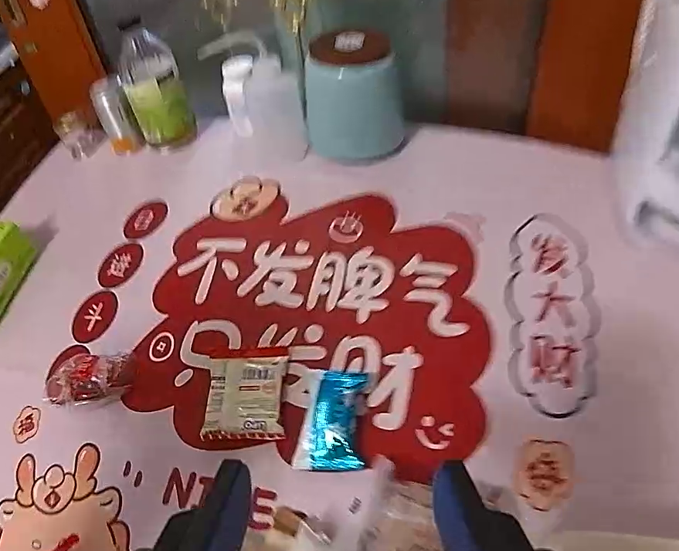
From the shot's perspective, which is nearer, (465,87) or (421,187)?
(421,187)

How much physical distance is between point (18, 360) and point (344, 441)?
366 mm

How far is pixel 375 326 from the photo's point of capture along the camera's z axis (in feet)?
1.329

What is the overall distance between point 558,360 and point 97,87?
0.634 meters

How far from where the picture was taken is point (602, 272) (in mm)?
421

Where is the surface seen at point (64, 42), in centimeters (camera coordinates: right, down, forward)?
(-40.8, -37.1, 56.6)

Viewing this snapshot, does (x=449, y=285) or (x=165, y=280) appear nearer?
(x=449, y=285)

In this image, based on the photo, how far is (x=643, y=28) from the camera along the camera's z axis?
0.364m

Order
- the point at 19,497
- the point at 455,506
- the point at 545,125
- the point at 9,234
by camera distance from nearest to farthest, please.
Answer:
the point at 455,506 < the point at 19,497 < the point at 9,234 < the point at 545,125

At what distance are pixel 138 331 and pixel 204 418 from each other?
0.122 metres

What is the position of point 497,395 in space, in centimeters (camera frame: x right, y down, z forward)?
(12.8, 9.4, 35.6)

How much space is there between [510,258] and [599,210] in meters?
0.143

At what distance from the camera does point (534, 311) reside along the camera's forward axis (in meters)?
0.401

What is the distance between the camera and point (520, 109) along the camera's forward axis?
56.6 cm

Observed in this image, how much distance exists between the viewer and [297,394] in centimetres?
37.2

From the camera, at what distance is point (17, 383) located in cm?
40.3

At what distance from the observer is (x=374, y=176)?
1.725 feet

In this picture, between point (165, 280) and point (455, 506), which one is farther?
point (165, 280)

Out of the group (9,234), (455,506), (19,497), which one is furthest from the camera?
(9,234)

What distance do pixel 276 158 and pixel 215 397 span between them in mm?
315

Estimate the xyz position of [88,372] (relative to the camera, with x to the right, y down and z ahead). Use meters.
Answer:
(-0.221, 0.078, 0.367)

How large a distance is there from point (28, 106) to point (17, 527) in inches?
59.44

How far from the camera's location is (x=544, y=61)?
492 millimetres
